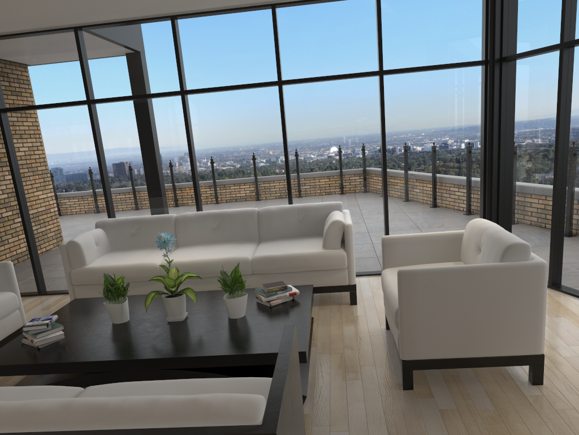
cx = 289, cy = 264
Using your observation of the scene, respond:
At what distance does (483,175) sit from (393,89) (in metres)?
1.24

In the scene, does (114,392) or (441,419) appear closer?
(114,392)

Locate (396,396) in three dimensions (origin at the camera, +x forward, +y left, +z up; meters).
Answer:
(2.94, -0.63, -0.77)

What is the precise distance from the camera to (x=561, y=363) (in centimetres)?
315

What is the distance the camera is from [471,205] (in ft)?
16.8

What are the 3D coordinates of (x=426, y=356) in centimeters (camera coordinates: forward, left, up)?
(293, -80, -53)

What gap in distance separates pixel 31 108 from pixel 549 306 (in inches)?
208

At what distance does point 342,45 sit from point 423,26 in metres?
0.77

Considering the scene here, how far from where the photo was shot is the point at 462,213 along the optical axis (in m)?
5.15

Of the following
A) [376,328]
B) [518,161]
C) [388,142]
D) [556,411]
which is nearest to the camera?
[556,411]

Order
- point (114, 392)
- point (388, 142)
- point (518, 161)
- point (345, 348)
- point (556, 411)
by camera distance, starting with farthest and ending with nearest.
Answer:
point (388, 142)
point (518, 161)
point (345, 348)
point (556, 411)
point (114, 392)

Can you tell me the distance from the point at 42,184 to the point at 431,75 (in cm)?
421

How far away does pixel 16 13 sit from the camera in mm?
4300

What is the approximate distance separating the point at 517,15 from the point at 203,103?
9.92ft

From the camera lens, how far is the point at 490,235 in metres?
3.09

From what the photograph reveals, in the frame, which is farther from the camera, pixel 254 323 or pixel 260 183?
pixel 260 183

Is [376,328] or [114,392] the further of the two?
[376,328]

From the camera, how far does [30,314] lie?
5086 mm

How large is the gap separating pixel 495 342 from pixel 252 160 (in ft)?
10.4

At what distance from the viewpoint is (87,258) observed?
15.2 ft

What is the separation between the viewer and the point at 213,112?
5.08 metres

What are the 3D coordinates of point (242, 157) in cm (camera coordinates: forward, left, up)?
(517, 48, 112)

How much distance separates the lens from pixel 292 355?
6.31ft
